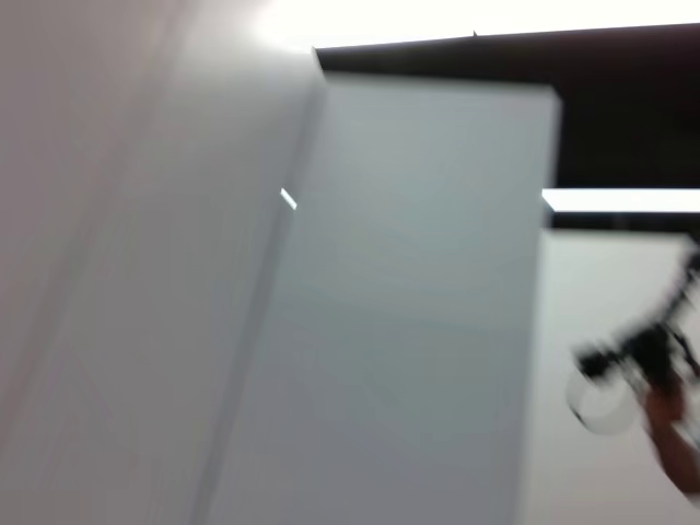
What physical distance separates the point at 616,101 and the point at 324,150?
231.3cm

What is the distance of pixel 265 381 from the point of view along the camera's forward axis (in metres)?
0.938

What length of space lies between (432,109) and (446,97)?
0.030m

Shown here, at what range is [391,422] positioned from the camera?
885 millimetres

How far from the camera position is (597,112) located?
297.4cm

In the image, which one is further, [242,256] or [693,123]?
[693,123]

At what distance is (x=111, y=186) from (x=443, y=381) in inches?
19.31

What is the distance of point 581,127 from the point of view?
9.833ft

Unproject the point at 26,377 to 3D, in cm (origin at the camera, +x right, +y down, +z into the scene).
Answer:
(-26.2, 9.3, 55.7)

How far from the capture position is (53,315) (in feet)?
1.903

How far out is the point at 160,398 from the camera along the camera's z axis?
80.7 cm

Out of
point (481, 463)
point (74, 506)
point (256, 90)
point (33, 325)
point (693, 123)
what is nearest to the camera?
point (33, 325)

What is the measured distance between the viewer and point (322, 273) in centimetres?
98.1

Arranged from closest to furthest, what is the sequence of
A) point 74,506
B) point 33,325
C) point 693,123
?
1. point 33,325
2. point 74,506
3. point 693,123

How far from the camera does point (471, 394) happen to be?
87.6 cm

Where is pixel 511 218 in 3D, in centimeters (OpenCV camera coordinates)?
(24.1, -6.8, 95.4)

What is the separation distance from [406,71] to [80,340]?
268.9 centimetres

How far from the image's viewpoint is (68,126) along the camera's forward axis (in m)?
0.563

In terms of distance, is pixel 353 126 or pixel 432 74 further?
pixel 432 74

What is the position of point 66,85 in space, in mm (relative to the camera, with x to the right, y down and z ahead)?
(-227, -148, 552)

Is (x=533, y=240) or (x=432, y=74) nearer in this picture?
(x=533, y=240)

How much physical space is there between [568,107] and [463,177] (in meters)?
2.250

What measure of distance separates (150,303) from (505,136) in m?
0.578
